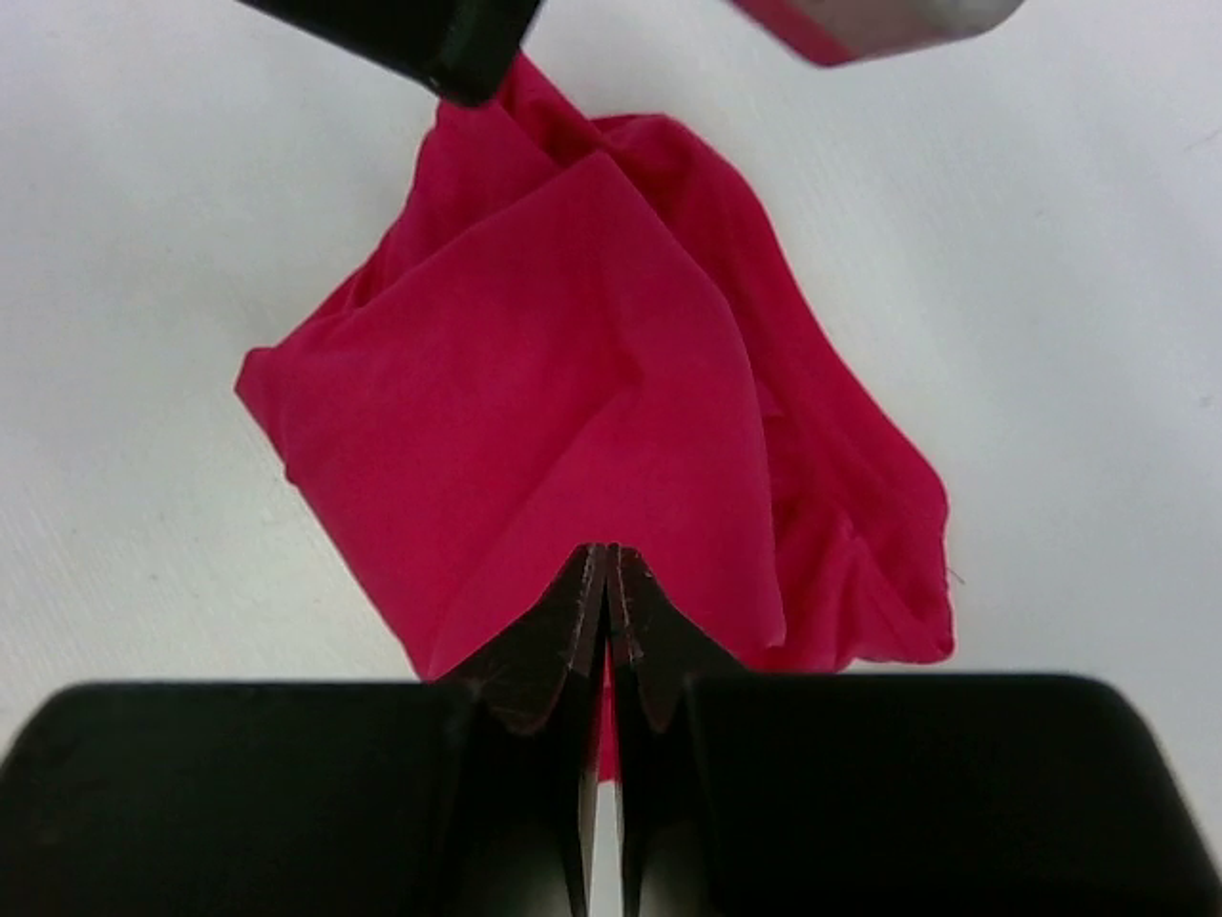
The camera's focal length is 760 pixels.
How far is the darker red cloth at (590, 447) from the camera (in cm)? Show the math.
Physical size: about 19.9 cm
Edges: (367, 593), (807, 307)
Size in the image = sqrt((807 - 367)^2 + (593 - 307)^2) = 525 px
Distance = focal length * physical size / size in the image = 760 * 19.9 / 525 = 28.8 cm
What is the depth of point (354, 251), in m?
0.31
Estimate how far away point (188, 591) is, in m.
0.32
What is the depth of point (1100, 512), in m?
0.30
